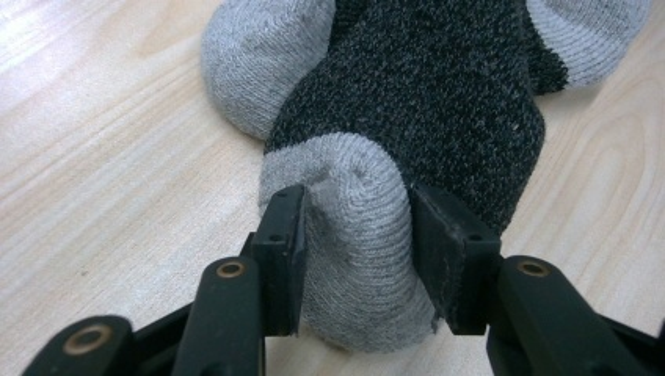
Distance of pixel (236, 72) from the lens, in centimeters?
It's 12.5 centimeters away.

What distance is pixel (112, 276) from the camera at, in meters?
Roughly 0.108 meters from the viewpoint.

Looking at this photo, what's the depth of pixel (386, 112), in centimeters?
About 9.8 centimeters from the camera.

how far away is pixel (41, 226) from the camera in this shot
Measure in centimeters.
Estimated at 11.1 centimeters.

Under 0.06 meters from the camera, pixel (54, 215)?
No.

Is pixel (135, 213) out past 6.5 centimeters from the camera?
Yes.

